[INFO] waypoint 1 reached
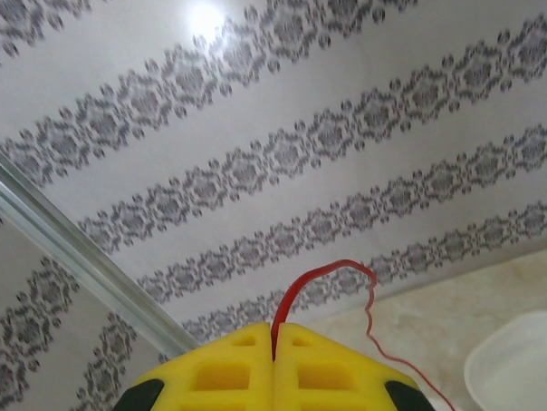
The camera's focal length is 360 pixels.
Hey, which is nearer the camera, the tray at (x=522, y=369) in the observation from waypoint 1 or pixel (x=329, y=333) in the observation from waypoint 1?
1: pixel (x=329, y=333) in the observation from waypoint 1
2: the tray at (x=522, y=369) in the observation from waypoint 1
2

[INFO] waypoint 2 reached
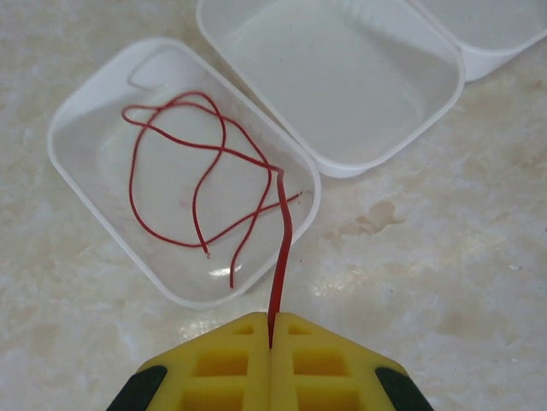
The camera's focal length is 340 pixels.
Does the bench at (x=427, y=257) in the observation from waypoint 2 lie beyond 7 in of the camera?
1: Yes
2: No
1

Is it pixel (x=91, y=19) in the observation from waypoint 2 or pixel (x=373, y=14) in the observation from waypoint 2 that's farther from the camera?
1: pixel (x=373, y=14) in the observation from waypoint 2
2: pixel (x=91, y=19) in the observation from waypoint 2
2

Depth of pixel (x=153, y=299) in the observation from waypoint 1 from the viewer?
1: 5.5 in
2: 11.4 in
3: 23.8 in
3

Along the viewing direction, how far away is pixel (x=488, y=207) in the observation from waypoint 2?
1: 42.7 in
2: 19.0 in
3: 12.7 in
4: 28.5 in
3

